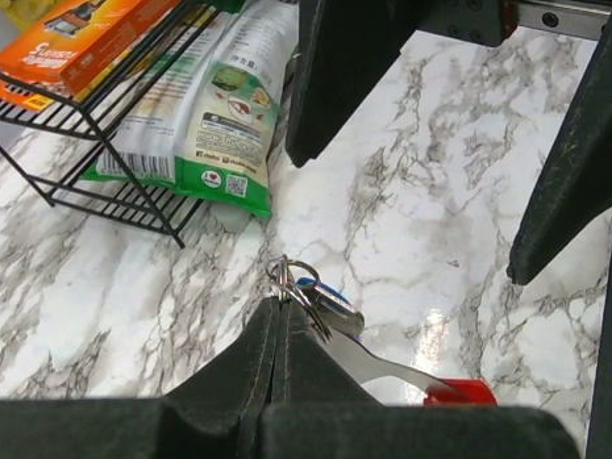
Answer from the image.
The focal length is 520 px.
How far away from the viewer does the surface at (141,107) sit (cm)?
Approx. 47.7 cm
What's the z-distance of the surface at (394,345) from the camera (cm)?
Approx. 37.8 cm
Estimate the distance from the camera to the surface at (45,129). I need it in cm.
Approx. 41.7 cm
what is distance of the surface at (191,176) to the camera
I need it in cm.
Approx. 47.2 cm
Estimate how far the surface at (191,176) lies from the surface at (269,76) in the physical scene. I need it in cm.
Approx. 12.7 cm
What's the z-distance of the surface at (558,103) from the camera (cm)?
Approx. 49.2 cm
